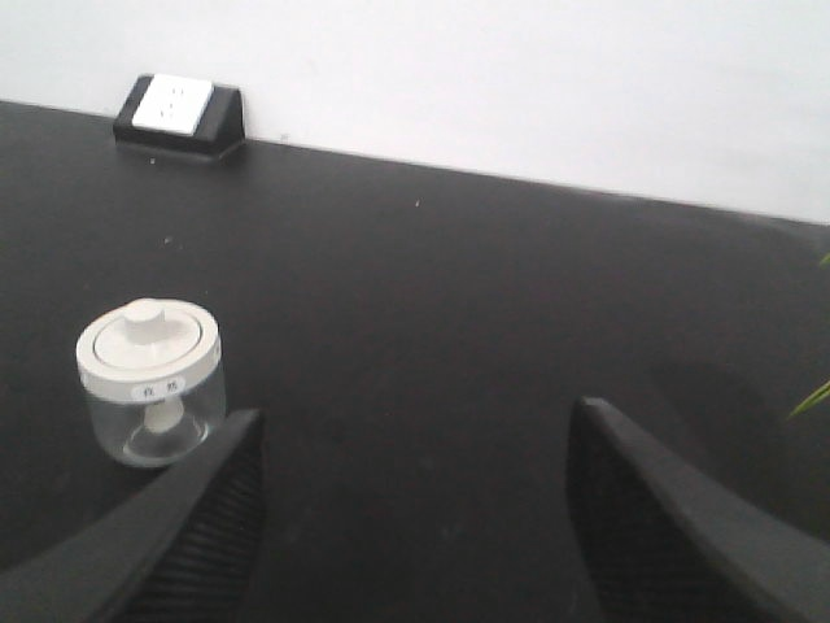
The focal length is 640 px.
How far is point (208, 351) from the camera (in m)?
0.391
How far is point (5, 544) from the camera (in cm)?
36.3
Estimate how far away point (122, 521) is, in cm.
8.1
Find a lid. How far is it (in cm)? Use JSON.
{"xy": [151, 349], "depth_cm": 38.6}
